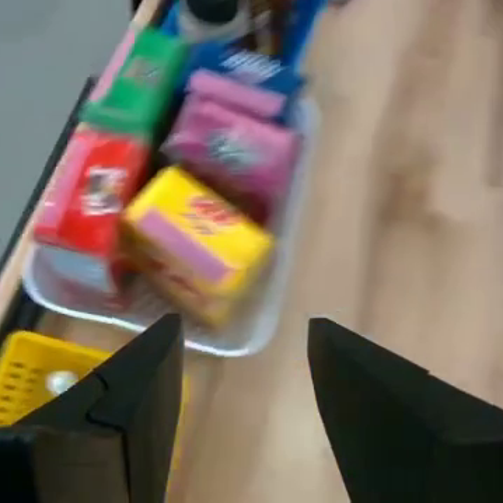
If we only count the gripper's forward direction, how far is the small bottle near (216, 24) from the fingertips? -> 10.4 inches
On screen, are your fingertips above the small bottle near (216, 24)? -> no
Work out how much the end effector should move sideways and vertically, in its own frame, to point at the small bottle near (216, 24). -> 0.1 inches to the left / 3.9 inches up
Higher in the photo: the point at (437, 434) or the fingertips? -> the fingertips
